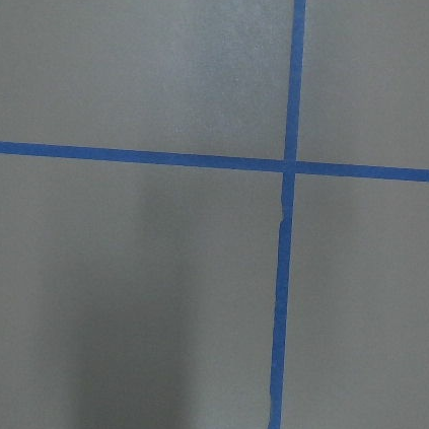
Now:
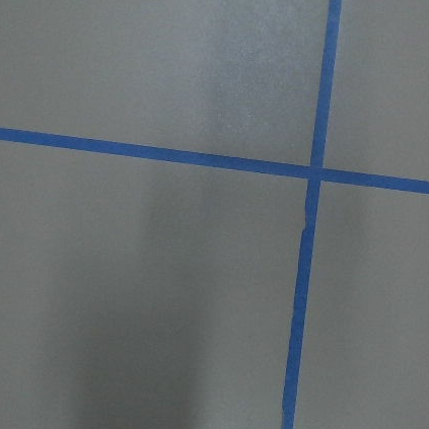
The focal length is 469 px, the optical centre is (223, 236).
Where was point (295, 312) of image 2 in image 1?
[277, 302]
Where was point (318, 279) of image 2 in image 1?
[298, 268]
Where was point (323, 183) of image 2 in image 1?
[297, 175]
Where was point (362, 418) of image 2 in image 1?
[347, 399]
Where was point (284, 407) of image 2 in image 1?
[272, 393]
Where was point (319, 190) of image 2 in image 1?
[294, 182]
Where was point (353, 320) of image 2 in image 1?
[333, 306]
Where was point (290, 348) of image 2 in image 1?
[274, 336]
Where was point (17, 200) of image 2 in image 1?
[3, 209]
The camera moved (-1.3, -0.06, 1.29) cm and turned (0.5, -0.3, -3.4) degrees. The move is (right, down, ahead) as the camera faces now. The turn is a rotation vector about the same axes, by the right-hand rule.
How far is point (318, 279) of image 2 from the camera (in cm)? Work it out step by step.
Same point in image 1: (298, 268)
Lens distortion: small
Corrected for the turn = (298, 268) rotated by (-0.5, 0.3, 3.4) degrees = (298, 277)
Disparity in x = 298 - 318 = -20 px
Pixels from centre = 298 - 223 = 75 px
Depth = (focal length · move right - pixels from centre · move ahead) / disparity = (469 · (-1.3) - 75 · 1.29) / (-20) = (-609.7 - 96.75) / (-20) = -706.45 / (-20) = 35.3 cm
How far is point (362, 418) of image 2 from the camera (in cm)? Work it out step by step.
Same point in image 1: (347, 399)
Lens distortion: small
Corrected for the turn = (347, 399) rotated by (-0.5, 0.3, 3.4) degrees = (340, 411)
Disparity in x = 340 - 362 = -22 px
Pixels from centre = 340 - 223 = 117 px
Depth = (focal length · move right - pixels from centre · move ahead) / disparity = (469 · (-1.3) - 117 · 1.29) / (-22) = (-609.7 - 150.93) / (-22) = -760.63 / (-22) = 34.6 cm
